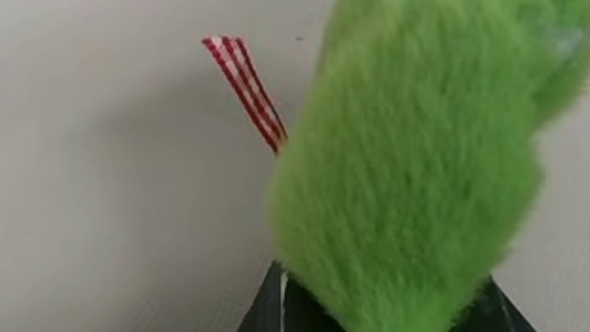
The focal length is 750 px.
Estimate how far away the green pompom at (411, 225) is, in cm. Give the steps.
Physical span ≈ 2.2 cm
Edge pixels: (276, 180), (500, 256)
Span in the image = sqrt((500 - 276)^2 + (256 - 180)^2) = 237 px
Distance = focal length * physical span / span in the image = 750 * 2.2 / 237 = 7.0 cm
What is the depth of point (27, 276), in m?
0.108
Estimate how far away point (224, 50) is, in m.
0.116
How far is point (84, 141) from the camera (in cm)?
11.6
